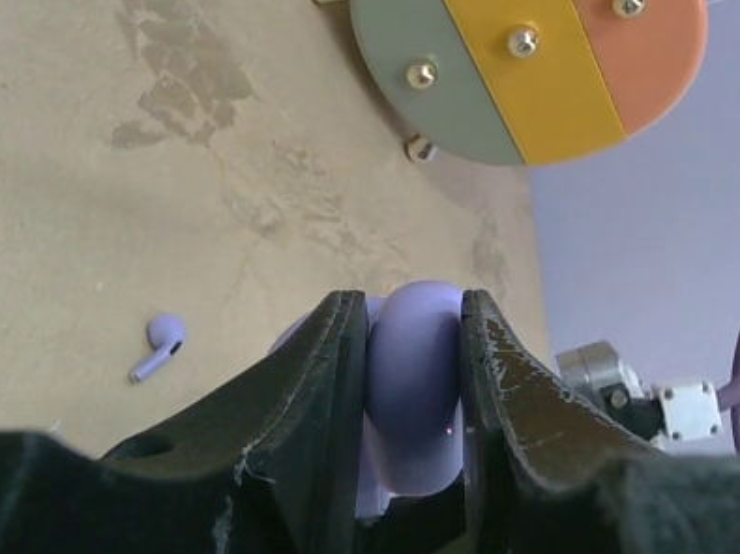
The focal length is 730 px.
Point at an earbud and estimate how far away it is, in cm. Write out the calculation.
Position in the image: (167, 332)
Endpoints: (150, 375), (173, 314)
Apparent size = sqrt((173 - 150)^2 + (375 - 314)^2) = 65 px
True size ≈ 2.8 cm
Distance = focal length * true size / apparent size = 730 * 2.8 / 65 = 31.4 cm
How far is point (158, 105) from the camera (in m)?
0.364
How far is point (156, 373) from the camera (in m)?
0.324
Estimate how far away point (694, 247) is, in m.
0.789
